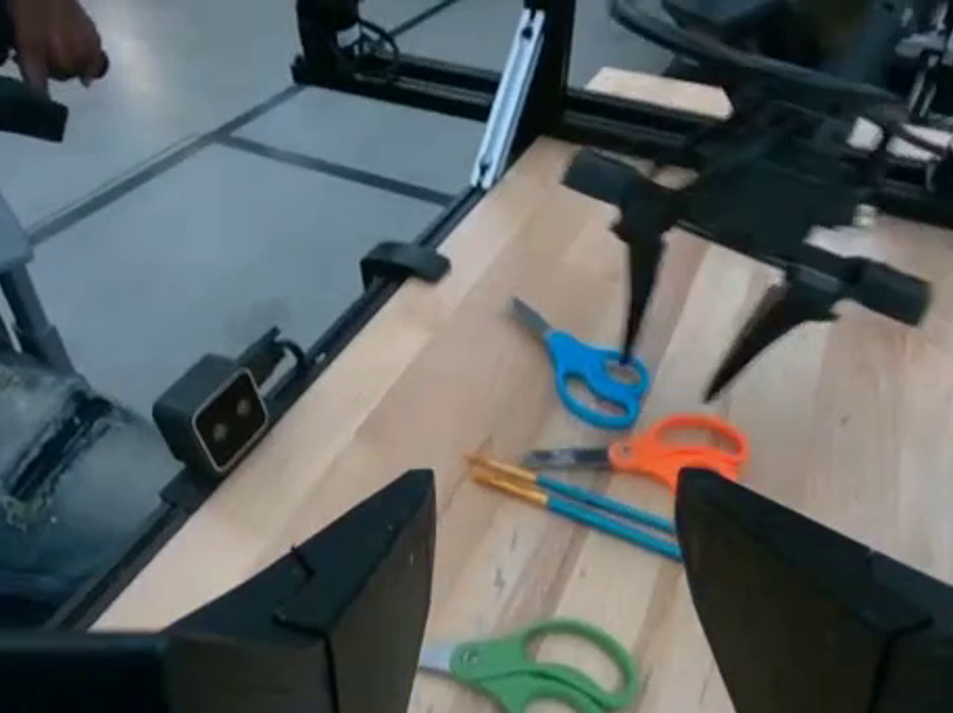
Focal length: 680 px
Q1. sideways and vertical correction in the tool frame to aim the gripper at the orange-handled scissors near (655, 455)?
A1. 7.8 cm to the right and 11.1 cm down

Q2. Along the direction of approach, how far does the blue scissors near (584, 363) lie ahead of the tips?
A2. about 29.2 cm

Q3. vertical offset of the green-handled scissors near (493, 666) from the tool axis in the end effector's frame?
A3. 15.8 cm down

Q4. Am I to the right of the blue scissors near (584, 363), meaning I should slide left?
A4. no

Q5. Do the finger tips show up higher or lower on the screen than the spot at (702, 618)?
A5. higher

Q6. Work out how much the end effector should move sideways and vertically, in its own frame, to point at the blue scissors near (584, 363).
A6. 4.7 cm to the right and 8.0 cm down

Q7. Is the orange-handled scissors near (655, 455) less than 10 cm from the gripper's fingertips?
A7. no

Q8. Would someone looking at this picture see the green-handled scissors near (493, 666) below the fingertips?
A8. yes

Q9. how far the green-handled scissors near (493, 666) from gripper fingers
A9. about 20.3 cm

